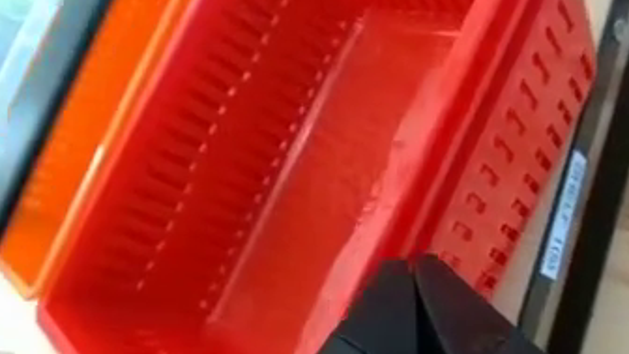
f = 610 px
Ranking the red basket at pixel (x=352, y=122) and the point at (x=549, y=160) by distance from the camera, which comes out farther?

red basket at pixel (x=352, y=122)

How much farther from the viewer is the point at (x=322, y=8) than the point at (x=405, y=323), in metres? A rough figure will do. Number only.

0.15

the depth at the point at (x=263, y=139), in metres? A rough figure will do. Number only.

0.23

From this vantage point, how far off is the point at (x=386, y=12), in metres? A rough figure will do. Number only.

0.23

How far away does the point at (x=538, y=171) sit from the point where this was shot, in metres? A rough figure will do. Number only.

0.17

